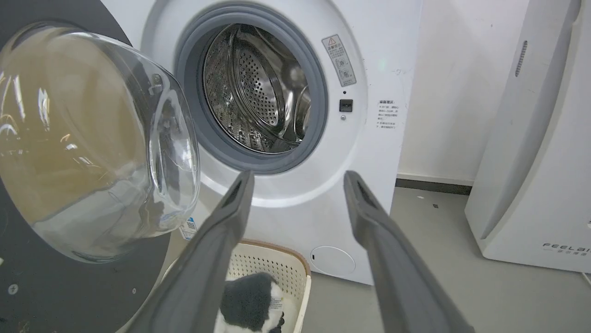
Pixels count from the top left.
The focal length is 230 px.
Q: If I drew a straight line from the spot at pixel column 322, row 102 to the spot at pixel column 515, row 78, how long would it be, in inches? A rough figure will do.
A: About 20 in.
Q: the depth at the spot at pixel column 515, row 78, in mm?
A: About 529 mm.
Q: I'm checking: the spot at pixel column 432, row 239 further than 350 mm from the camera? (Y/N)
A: Y.
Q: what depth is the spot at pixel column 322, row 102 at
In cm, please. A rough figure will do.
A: About 41 cm.
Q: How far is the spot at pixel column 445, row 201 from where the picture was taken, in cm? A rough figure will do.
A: About 88 cm.
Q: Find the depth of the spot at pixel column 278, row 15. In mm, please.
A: About 361 mm.
